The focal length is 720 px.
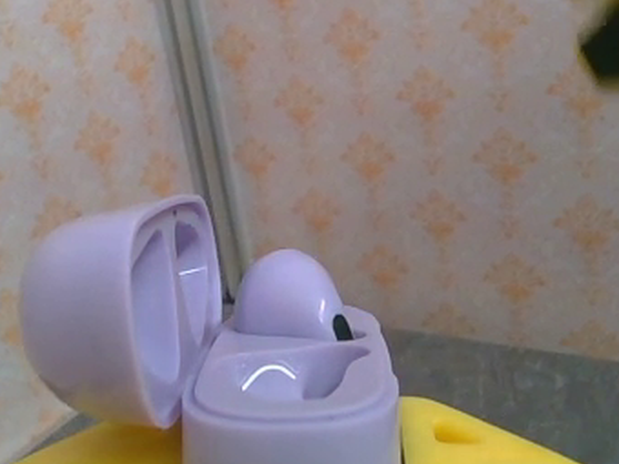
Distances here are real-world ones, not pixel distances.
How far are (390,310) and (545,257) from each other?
0.185 metres

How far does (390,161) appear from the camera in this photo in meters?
0.719

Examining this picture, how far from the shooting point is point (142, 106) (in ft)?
2.472

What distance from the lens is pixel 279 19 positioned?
2.357 ft

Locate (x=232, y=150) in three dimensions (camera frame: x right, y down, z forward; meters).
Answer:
(-0.089, -0.094, 0.817)

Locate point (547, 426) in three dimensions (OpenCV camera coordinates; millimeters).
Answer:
(177, 145, 550)

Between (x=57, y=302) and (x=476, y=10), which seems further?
(x=476, y=10)

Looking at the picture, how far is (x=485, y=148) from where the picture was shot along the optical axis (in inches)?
26.12

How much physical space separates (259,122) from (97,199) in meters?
0.194

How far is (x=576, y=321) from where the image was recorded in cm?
68.4

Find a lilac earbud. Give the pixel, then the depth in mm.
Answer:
(288,286), 82 mm

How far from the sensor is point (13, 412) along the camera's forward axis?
2.116ft

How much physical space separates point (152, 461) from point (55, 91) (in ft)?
2.123

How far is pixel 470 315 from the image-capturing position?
74.1cm

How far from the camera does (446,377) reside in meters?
0.626

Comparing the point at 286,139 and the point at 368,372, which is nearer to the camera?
the point at 368,372

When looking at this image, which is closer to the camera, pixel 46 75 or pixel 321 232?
pixel 46 75

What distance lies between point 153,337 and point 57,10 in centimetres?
65.9
